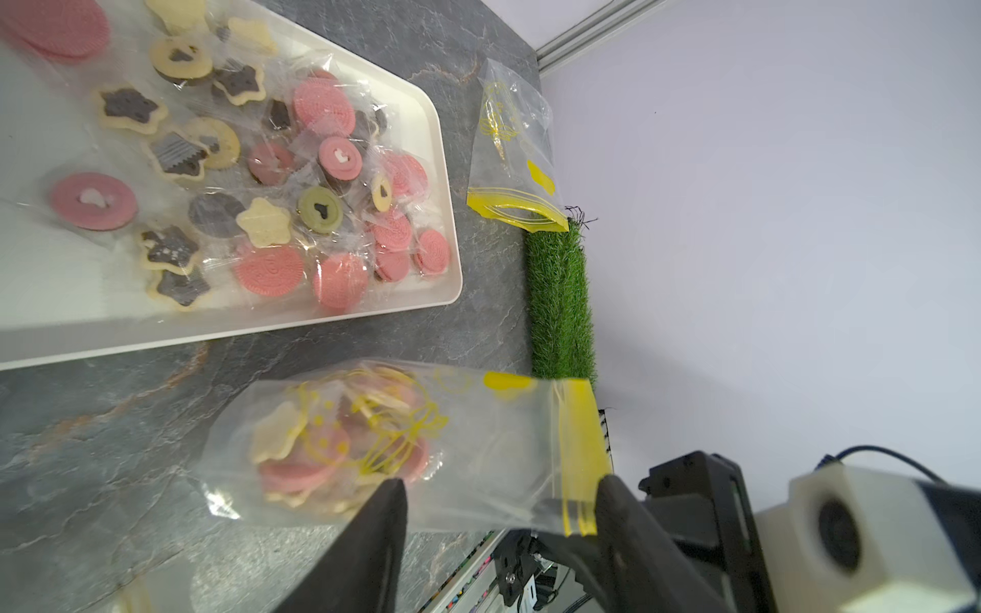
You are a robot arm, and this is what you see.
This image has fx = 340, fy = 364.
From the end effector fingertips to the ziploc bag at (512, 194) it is 16.0 in.
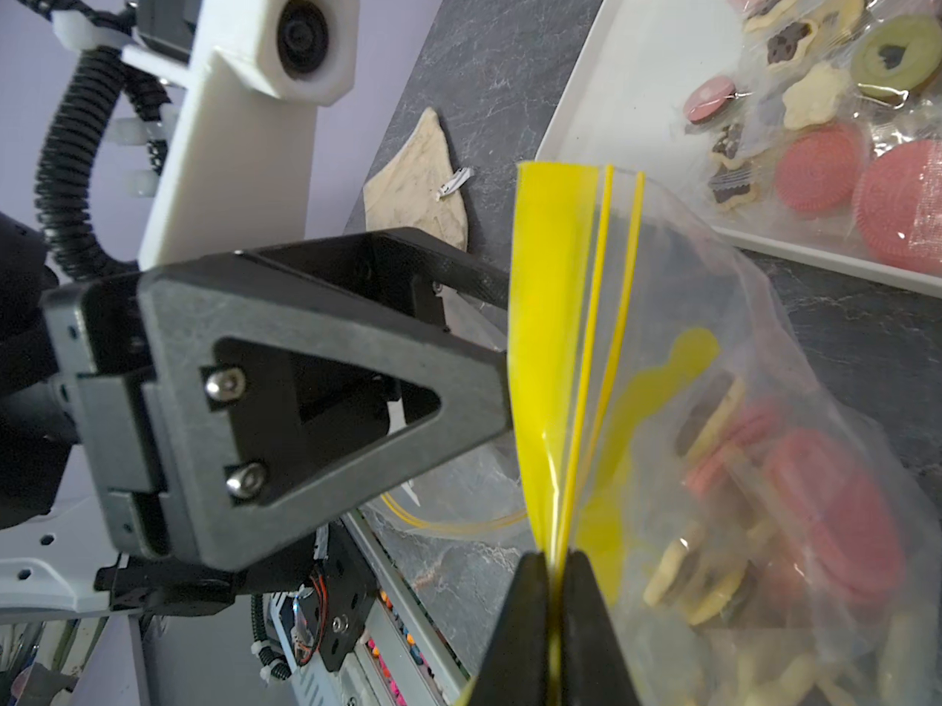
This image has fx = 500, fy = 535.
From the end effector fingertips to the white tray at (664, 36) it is 13.8 in.
